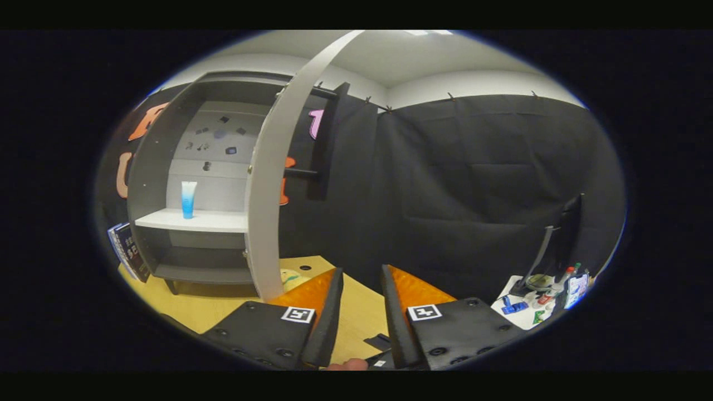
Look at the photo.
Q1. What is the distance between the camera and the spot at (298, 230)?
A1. around 94.0 cm

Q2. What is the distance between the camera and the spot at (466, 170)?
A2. around 80.0 cm

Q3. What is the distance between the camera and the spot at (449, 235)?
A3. around 83.5 cm

